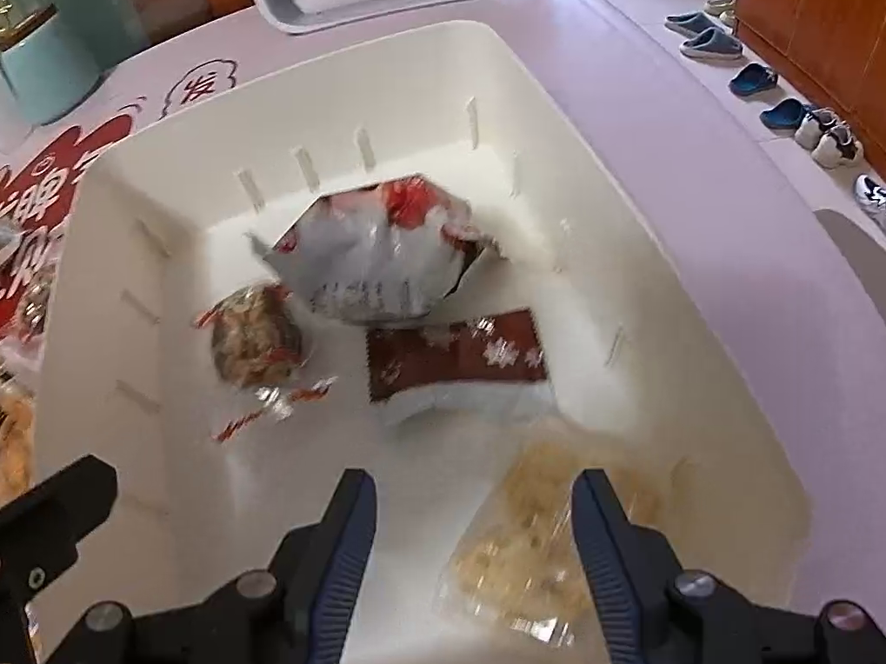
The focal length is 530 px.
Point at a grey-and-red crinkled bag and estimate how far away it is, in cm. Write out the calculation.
Position in the image: (376, 250)
Edges: (301, 305), (458, 197)
Span in pixels = √((458 − 301)² + (305 − 197)²) = 191 px
Real span ≈ 8.2 cm
Distance = focal length × real span / span in pixels = 530 × 8.2 / 191 = 22.8 cm
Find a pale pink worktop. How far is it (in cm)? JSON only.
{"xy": [655, 94], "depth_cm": 34.2}
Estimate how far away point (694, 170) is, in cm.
30.0
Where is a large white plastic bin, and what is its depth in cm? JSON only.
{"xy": [570, 231], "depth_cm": 23.4}
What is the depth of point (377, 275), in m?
0.209
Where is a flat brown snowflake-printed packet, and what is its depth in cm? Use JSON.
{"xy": [463, 359], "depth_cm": 23.1}
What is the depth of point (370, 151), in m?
0.303
